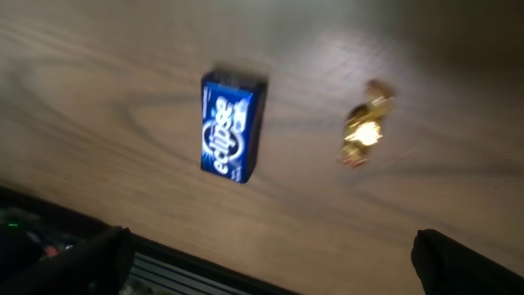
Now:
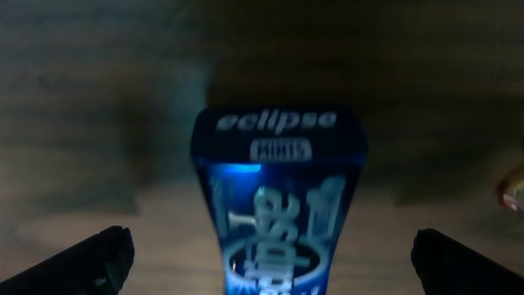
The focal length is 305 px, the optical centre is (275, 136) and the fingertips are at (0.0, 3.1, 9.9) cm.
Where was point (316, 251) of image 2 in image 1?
[237, 138]
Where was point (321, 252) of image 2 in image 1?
[239, 139]
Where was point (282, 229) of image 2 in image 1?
[224, 121]
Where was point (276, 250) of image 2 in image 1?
[222, 131]
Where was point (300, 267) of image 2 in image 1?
[231, 147]
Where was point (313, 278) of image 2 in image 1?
[236, 158]
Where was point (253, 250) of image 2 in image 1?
[213, 129]
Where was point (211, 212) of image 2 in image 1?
[202, 105]
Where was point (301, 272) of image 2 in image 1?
[232, 152]
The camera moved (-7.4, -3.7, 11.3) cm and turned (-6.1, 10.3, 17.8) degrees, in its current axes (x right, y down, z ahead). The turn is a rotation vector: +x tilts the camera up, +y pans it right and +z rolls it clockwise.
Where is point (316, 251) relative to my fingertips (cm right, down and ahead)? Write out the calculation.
In image 1: (237, 138)
Lens distortion: small
With the camera's turn undone = (237, 138) rotated by (6.1, -10.3, -17.8) degrees = (178, 126)
Disparity in x = 178 - 316 = -138 px
Pixels from centre = 178 - 275 = -97 px
Depth = (focal length · move right - pixels from centre · move ahead) / disparity = (305 · (-7.4) - (-97) · 11.3) / (-138) = (-2257 - (-1096.1)) / (-138) = -1160.9 / (-138) = 8.4 cm
Right of the camera = (x - centre x) · depth / focal length = (316 - 275) · 8.4 / 305 = 1.1 cm
Down from the camera = (y - centre y) · depth / focal length = (251 - 136) · 8.4 / 305 = 3.2 cm
From the fingertips = (right, down, depth) - fingertips = (1.1, 3.2, 8.4) - (0.0, 3.1, 9.9) = (1.1, 0.1, -1.5) cm
Between the fingers? yes
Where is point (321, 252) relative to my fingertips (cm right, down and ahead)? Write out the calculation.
In image 1: (239, 139)
Lens distortion: small
With the camera's turn undone = (239, 139) rotated by (6.1, -10.3, -17.8) degrees = (180, 126)
Disparity in x = 180 - 321 = -141 px
Pixels from centre = 180 - 275 = -95 px
Depth = (focal length · move right - pixels from centre · move ahead) / disparity = (305 · (-7.4) - (-95) · 11.3) / (-141) = (-2257 - (-1073.5)) / (-141) = -1183.5 / (-141) = 8.4 cm
Right of the camera = (x - centre x) · depth / focal length = (321 - 275) · 8.4 / 305 = 1.3 cm
Down from the camera = (y - centre y) · depth / focal length = (252 - 136) · 8.4 / 305 = 3.2 cm
From the fingertips = (right, down, depth) - fingertips = (1.3, 3.2, 8.4) - (0.0, 3.1, 9.9) = (1.3, 0.1, -1.5) cm
Between the fingers? yes
